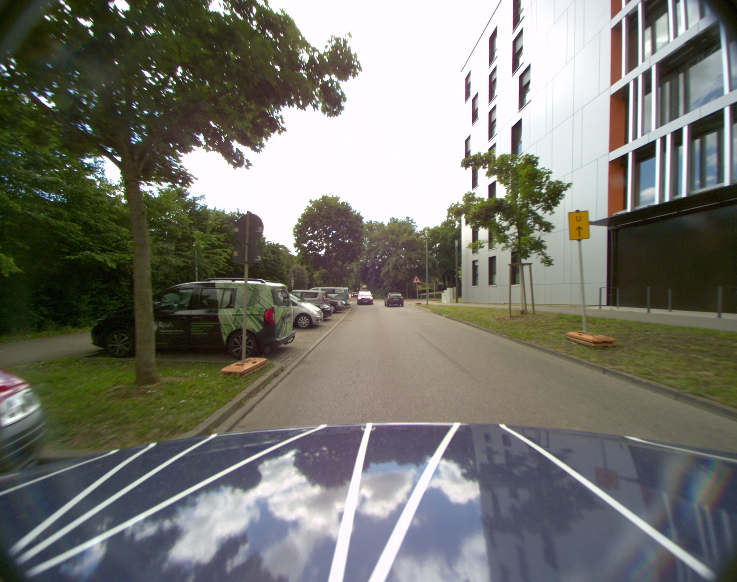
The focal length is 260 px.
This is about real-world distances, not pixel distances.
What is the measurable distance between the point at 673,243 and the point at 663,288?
182 cm

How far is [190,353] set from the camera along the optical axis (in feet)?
18.8

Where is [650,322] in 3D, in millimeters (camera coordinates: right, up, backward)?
(7291, -757, -6722)

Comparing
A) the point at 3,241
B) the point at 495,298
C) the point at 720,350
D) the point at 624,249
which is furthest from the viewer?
the point at 495,298

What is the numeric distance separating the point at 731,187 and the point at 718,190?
0.26 metres

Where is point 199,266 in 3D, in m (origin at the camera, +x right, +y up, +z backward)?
(-9.71, 1.52, -14.75)

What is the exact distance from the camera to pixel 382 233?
187ft

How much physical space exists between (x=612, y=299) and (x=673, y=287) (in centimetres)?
196

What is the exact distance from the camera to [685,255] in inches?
346

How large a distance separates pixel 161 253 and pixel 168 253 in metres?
0.90

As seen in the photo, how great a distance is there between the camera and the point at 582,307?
36.6ft

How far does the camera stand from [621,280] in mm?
10787

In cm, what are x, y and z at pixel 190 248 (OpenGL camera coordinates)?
(-1086, 276, -1570)

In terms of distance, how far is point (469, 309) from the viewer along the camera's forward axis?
46.3 ft

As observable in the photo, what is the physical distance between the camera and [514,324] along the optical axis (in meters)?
8.89

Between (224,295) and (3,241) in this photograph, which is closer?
(224,295)

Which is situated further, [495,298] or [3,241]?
[495,298]

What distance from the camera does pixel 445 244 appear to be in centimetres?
5554

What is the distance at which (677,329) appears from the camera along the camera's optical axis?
590 cm

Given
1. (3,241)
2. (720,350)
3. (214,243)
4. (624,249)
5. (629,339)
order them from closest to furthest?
(720,350) → (629,339) → (3,241) → (624,249) → (214,243)

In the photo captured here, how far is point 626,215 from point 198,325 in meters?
14.2

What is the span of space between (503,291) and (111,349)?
1991cm

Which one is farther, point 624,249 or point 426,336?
point 624,249
